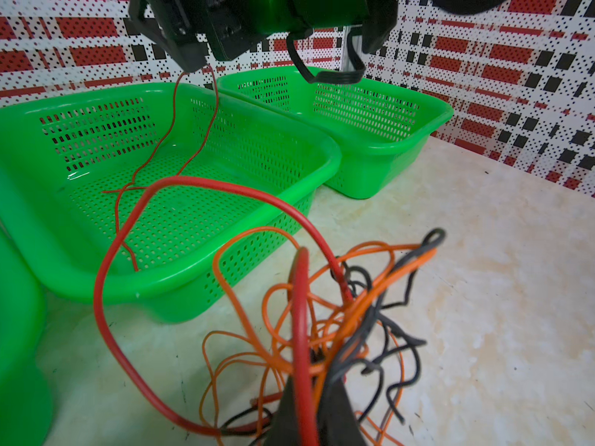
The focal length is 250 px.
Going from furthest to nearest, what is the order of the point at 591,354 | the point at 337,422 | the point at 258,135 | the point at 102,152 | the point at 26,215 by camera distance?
the point at 102,152 > the point at 258,135 > the point at 591,354 > the point at 26,215 > the point at 337,422

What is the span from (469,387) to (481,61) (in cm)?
57.5

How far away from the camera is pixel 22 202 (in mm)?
198

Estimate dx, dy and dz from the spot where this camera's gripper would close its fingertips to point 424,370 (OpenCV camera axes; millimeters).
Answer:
(99, 63, 106)

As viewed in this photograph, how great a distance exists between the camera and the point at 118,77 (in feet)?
1.421

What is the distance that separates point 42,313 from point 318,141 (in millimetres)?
256

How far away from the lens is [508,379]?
19.5 cm

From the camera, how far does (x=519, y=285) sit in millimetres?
262

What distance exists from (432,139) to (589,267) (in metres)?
0.345

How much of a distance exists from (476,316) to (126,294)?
287 millimetres

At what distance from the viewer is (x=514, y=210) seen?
1.175ft

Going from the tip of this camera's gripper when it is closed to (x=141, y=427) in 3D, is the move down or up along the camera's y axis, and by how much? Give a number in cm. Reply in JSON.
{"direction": "down", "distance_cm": 7.9}

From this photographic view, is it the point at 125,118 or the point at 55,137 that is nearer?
the point at 55,137

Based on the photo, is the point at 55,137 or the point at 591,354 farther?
the point at 55,137

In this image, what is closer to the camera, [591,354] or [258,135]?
[591,354]

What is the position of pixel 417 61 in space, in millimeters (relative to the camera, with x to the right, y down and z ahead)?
(287, -361, 577)

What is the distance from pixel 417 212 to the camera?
0.349 meters

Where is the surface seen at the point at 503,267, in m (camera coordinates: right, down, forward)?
(0.242, 0.049, 0.279)

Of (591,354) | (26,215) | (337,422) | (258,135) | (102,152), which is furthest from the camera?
(102,152)

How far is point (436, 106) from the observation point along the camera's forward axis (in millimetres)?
412

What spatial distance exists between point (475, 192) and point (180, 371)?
454 millimetres

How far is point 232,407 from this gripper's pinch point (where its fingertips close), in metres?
0.127

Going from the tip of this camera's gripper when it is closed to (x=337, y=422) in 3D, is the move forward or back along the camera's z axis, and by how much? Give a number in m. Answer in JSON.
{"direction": "back", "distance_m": 0.033}

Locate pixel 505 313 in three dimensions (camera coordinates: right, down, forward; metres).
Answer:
(0.208, 0.084, 0.237)

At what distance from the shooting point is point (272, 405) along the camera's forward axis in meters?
0.185

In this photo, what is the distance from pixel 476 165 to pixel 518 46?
21.8 cm

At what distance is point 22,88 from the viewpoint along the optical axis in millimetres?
375
